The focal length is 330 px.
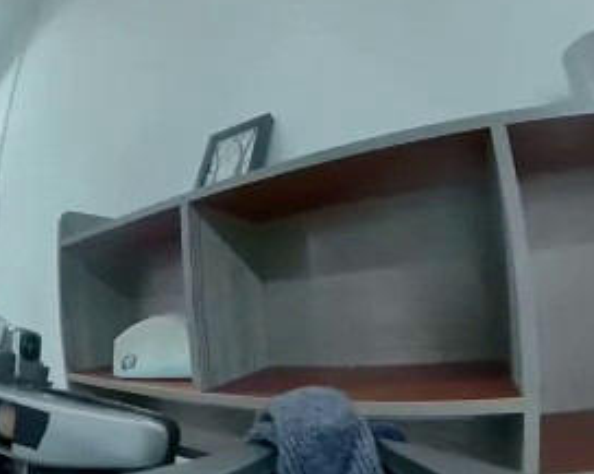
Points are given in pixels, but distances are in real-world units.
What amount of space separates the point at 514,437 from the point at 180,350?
38.1 centimetres

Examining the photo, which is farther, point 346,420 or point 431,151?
point 431,151

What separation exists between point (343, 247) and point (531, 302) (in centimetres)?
24.3

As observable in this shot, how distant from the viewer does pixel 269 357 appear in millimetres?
435

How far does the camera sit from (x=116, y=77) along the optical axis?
752 millimetres

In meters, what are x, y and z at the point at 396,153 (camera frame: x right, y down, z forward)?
(0.084, -0.073, 0.276)

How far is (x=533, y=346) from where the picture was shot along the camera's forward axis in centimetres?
18.6

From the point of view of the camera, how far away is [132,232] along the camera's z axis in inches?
18.22

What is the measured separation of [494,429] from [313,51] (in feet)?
1.844

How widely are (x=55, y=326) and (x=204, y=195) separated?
712 millimetres

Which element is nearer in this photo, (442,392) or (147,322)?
(442,392)

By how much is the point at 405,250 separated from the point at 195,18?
64.2cm

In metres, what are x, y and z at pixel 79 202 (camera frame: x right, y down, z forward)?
(-0.522, -0.093, 0.743)

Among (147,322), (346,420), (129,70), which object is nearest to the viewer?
(346,420)

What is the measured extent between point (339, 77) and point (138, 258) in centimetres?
46.5

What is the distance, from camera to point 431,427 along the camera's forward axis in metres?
0.319

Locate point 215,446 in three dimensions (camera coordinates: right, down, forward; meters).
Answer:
(-0.138, 0.327, 0.460)

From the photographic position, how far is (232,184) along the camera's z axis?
33.4 cm

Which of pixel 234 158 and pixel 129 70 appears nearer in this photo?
pixel 234 158

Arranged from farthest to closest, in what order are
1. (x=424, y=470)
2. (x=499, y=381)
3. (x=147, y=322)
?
1. (x=147, y=322)
2. (x=499, y=381)
3. (x=424, y=470)

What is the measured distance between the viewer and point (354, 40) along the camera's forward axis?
0.444 metres

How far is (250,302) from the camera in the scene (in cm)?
42.4

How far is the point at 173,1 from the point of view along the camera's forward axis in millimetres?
699
